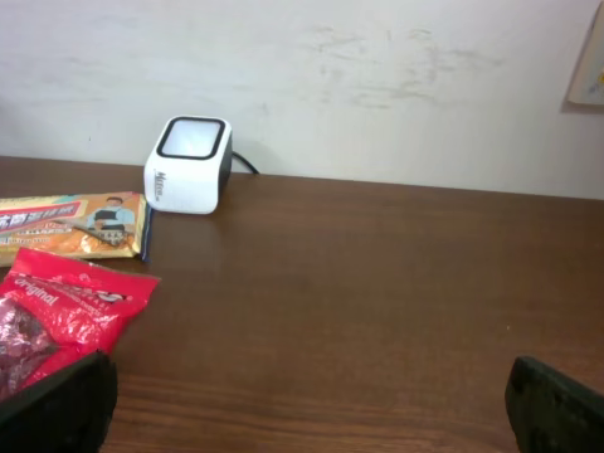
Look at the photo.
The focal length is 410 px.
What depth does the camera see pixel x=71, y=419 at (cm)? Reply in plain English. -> From where the picture was taken, pixel x=71, y=419 is about 7.9cm away.
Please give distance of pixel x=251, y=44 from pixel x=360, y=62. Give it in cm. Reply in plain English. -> Pixel x=251, y=44 and pixel x=360, y=62 sit about 15.2cm from each other.
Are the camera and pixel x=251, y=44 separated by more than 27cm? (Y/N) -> Y
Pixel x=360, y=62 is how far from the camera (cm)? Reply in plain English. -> In this image, the depth of pixel x=360, y=62 is roughly 56.0cm.
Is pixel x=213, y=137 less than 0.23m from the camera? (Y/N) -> N
